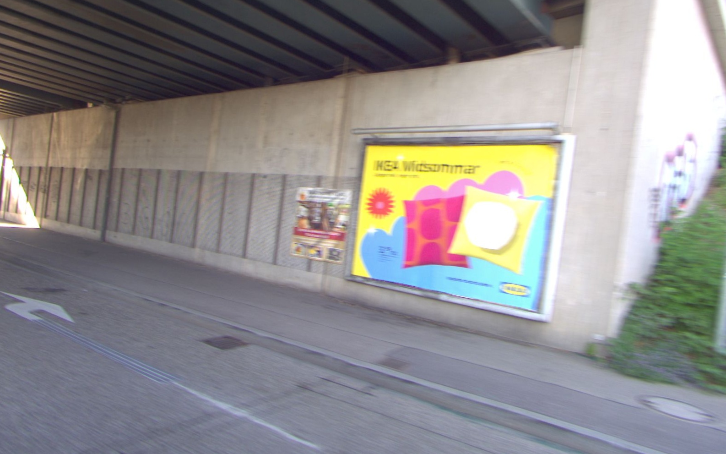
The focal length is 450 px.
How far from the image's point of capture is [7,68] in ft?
46.4

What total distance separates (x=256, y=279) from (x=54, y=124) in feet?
44.0

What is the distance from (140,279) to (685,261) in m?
10.1

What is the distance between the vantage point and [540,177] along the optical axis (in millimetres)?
7051

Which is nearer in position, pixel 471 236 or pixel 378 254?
pixel 471 236

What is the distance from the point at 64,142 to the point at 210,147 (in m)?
9.19

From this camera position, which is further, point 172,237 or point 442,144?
point 172,237

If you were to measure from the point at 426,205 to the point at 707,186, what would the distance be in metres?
7.89

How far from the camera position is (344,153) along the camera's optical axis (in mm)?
9511

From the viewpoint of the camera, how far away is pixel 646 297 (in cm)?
729

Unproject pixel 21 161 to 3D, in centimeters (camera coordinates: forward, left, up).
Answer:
(1983, 1513, 281)

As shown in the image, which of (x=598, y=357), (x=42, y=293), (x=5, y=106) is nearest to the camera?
(x=598, y=357)

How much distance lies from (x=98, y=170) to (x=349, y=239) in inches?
444

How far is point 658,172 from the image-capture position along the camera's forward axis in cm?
737

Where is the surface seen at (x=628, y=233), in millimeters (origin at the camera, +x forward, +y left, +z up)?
(6532, -3796, -98)

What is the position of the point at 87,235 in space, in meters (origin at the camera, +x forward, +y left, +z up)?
(15.75, 9.72, -0.30)

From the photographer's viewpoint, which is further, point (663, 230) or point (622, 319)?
point (663, 230)

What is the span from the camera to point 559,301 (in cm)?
685

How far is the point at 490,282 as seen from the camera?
7397mm

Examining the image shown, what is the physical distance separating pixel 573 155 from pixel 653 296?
2.37 metres

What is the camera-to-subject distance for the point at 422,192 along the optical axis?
8.22 metres

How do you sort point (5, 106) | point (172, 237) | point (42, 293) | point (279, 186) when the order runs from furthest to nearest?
point (5, 106) → point (172, 237) → point (279, 186) → point (42, 293)

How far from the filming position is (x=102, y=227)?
49.1ft
